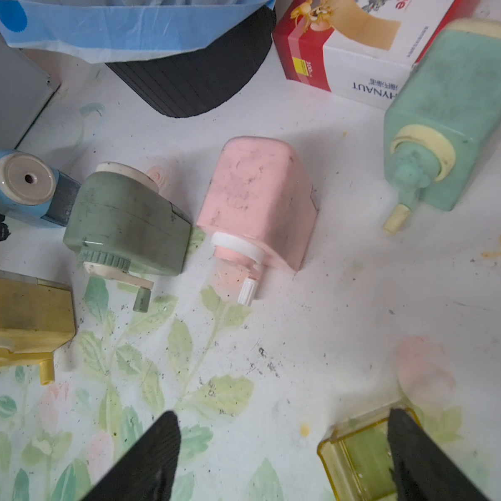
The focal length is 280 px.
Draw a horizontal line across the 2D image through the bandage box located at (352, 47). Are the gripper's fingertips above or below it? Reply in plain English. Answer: In the 2D image, the gripper's fingertips are below the bandage box located at (352, 47).
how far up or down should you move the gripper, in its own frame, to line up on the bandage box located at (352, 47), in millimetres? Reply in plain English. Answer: In the gripper's own frame, the vertical correction needed to align with the bandage box located at (352, 47) is 128 mm up.
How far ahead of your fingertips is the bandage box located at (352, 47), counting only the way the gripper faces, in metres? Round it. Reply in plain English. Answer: The along-axis distance from the fingertips to the bandage box located at (352, 47) works out to 0.19 m.
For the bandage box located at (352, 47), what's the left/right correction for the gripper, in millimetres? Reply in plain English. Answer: Seen from the wrist camera, the bandage box located at (352, 47) is offset from the fingertips by 51 mm to the right.
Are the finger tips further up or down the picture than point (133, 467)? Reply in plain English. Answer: In the picture, the finger tips appear further up.
